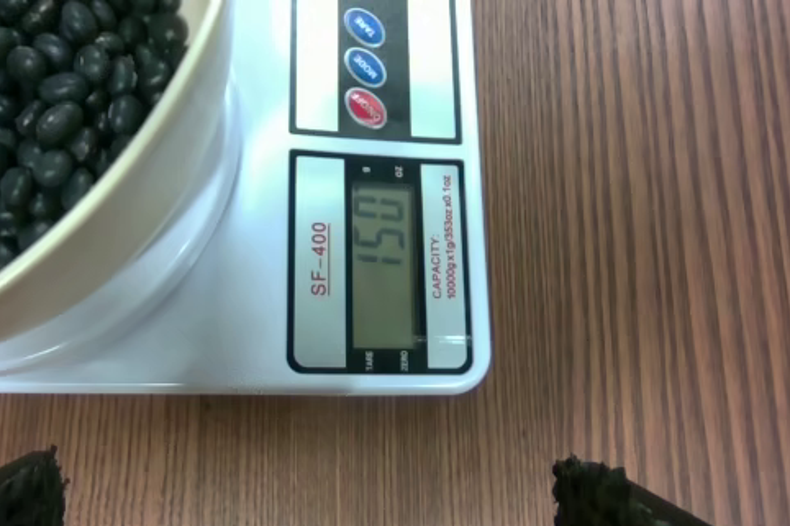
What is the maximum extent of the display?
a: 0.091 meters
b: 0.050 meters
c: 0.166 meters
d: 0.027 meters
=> b
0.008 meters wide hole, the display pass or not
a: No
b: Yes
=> a
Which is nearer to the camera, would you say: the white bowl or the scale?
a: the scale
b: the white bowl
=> b
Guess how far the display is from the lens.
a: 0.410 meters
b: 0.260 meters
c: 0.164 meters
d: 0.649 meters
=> c
